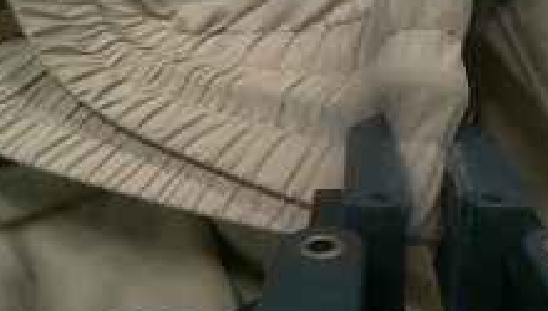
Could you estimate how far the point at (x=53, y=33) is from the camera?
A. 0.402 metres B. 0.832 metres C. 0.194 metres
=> C. 0.194 metres
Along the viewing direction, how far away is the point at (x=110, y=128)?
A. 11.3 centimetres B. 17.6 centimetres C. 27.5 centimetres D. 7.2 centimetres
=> B. 17.6 centimetres
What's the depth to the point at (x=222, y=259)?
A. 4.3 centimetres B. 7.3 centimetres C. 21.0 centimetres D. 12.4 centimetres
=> C. 21.0 centimetres
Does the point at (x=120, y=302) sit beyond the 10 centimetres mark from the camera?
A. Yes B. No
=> A. Yes
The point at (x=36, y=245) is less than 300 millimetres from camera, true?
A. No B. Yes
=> B. Yes
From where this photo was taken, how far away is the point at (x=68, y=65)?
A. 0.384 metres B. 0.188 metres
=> B. 0.188 metres
